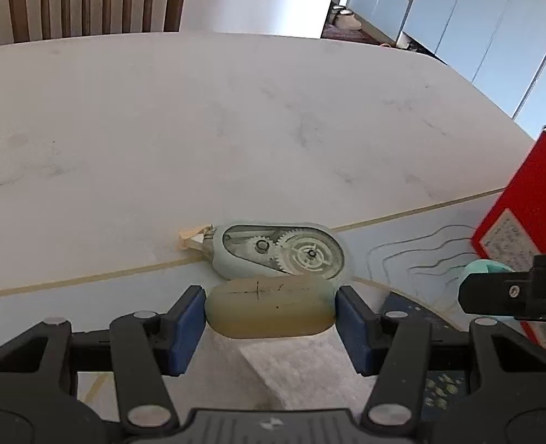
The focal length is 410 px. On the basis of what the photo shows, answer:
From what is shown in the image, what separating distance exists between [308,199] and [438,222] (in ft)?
0.343

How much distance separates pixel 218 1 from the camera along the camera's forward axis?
3.417 ft

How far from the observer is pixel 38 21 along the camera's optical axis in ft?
2.570

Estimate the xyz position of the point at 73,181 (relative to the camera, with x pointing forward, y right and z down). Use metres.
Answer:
(0.245, -0.130, -0.025)

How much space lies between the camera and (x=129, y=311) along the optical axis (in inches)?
7.78

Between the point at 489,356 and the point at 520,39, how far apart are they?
2188 millimetres

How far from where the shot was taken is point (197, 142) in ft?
0.970

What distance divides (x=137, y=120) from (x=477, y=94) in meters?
0.447

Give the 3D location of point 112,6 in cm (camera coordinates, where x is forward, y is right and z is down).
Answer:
(86.6, -40.2, -53.3)

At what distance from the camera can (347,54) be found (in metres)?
0.470

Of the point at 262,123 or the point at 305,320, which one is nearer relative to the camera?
the point at 305,320

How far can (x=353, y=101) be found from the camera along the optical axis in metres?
0.390

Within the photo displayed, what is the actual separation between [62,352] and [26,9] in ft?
3.196

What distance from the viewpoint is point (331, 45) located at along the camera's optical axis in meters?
0.476

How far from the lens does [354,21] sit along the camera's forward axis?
2.606 m

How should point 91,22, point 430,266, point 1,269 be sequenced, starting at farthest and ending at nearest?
point 91,22, point 430,266, point 1,269

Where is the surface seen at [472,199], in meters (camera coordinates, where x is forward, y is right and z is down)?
(0.327, 0.174, -0.017)

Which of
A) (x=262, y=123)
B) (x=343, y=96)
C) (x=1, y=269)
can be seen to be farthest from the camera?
(x=343, y=96)

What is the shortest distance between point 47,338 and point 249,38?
427 millimetres

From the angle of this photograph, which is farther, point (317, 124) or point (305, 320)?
point (317, 124)

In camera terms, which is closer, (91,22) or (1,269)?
(1,269)

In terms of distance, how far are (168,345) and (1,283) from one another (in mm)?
148

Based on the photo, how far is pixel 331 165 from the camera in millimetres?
313
